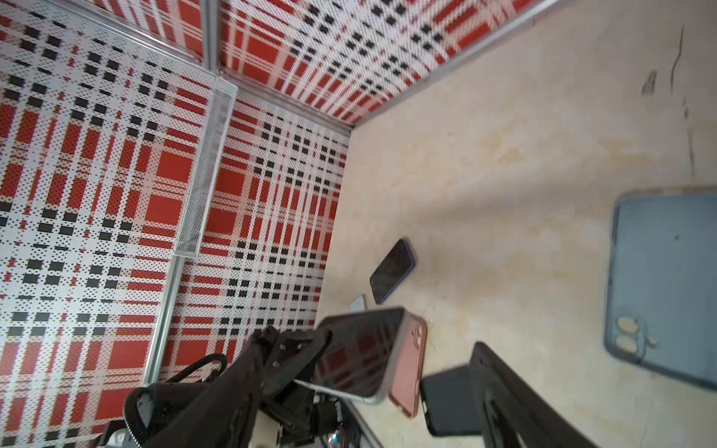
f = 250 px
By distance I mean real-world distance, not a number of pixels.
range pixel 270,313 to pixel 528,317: 75.1cm
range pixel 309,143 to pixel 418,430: 80.2cm
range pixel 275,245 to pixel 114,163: 45.0cm
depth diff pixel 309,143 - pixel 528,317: 58.2cm
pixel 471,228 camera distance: 40.6cm
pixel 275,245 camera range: 84.0cm
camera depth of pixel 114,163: 63.5cm
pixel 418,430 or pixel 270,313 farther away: pixel 270,313
